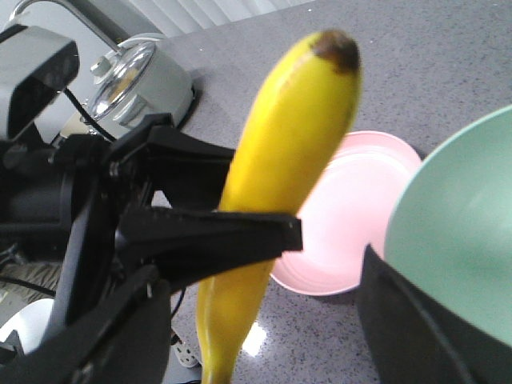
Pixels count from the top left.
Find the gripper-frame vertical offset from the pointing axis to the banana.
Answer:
Looks like 4.8 cm up.
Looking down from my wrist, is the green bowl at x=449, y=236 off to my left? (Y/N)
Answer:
N
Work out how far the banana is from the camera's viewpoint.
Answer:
Approximately 13.3 cm.
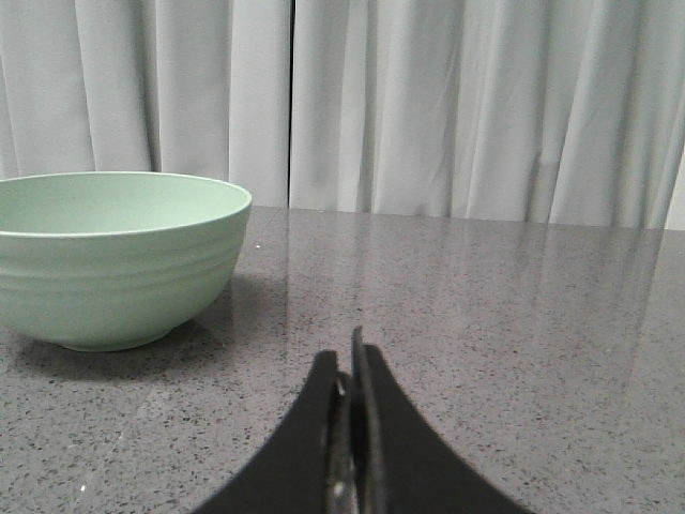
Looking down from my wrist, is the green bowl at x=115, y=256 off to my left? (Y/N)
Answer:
Y
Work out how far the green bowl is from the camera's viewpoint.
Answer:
Approximately 28.2 cm.
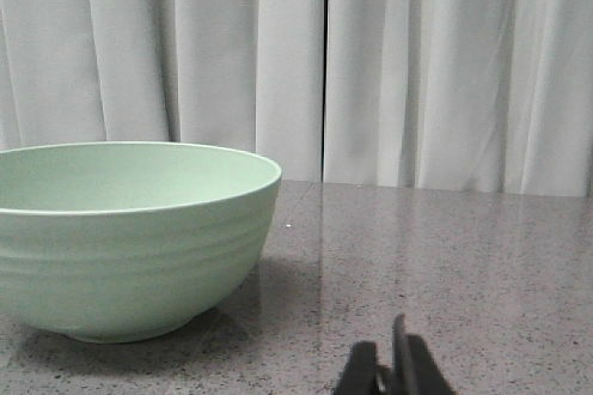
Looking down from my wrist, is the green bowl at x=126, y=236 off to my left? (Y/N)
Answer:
Y
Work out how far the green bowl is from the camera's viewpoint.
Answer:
Approximately 28.2 cm.
